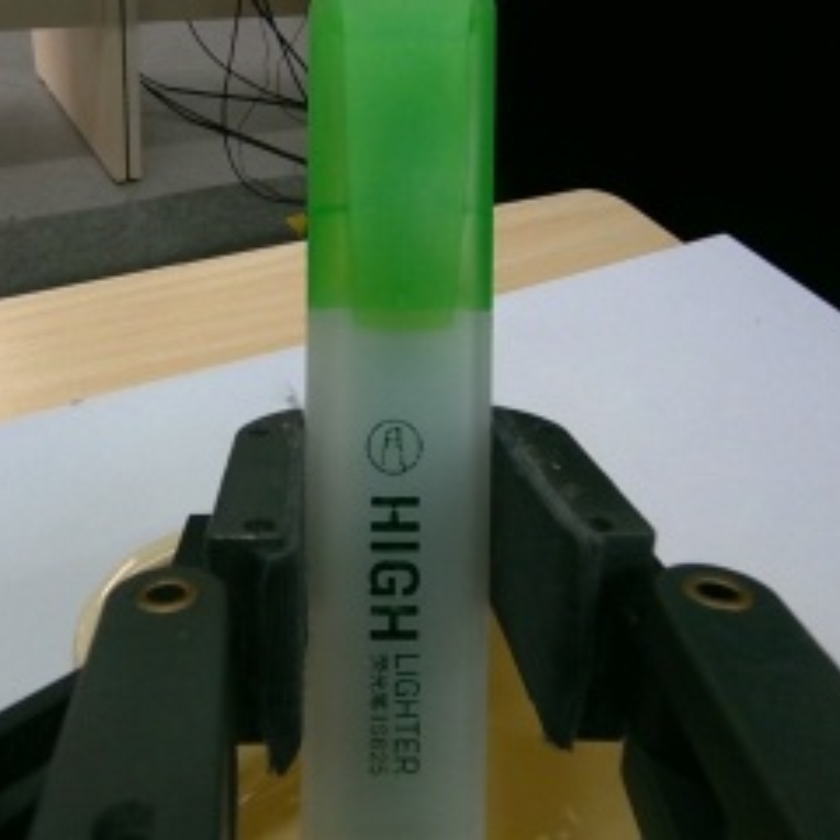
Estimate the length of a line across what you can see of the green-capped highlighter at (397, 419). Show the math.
Actual size ~ 2.0 cm
Edges: (310, 419), (488, 420)
Size in pixels = sqrt((488 - 310)**2 + (420 - 419)**2) = 178 px
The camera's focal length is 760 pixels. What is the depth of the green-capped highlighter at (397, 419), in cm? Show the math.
Distance from the camera = focal length * actual size / size in pixels = 760 * 2.0 / 178 = 8.5 cm
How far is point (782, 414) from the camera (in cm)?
34.9
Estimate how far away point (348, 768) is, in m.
0.090
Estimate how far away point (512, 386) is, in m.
0.340
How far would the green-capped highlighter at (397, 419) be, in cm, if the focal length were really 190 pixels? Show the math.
Distance from the camera = focal length * actual size / size in pixels = 190 * 2.0 / 178 = 2.1 cm
